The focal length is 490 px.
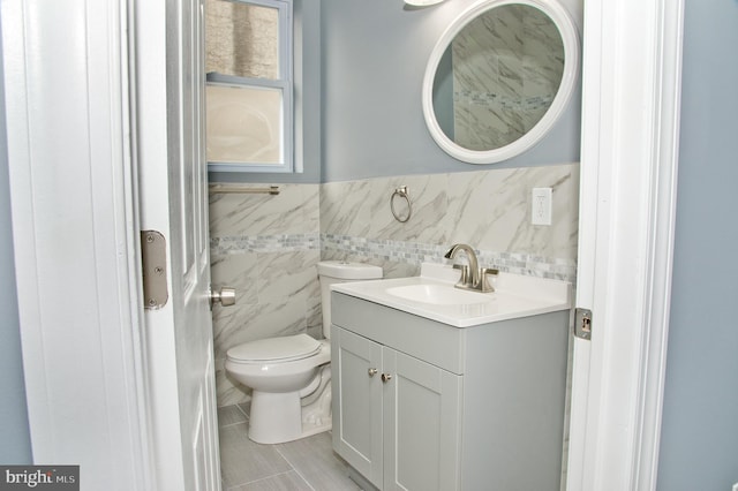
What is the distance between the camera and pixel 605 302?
40.9 inches

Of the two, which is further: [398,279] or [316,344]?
[316,344]

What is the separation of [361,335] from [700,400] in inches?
44.6

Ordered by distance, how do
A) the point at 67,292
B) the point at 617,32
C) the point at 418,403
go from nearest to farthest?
the point at 67,292
the point at 617,32
the point at 418,403

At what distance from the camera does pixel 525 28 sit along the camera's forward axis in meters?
1.82

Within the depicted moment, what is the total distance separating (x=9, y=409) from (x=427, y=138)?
201 cm

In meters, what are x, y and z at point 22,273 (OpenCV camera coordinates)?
(-0.32, 0.03, 0.44)

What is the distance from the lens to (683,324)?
3.50ft

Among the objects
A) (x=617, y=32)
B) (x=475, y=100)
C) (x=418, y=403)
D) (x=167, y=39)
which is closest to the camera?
(x=167, y=39)

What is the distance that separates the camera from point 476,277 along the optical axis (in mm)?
1912

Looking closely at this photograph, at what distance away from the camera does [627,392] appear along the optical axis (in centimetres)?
104

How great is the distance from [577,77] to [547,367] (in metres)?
0.97

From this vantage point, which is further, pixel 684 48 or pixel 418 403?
pixel 418 403

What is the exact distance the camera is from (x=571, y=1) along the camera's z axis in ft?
5.40

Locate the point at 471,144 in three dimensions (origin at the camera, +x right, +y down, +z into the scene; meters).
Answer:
(0.43, -0.42, 2.04)

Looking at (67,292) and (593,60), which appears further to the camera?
(593,60)

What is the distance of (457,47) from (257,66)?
145cm

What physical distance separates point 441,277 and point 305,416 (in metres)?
1.16

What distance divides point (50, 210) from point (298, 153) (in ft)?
9.07

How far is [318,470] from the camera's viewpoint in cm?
226

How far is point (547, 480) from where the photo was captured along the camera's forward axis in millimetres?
1671

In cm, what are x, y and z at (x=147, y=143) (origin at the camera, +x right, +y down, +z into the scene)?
(-22, -10, 49)

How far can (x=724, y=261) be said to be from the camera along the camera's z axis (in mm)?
1092
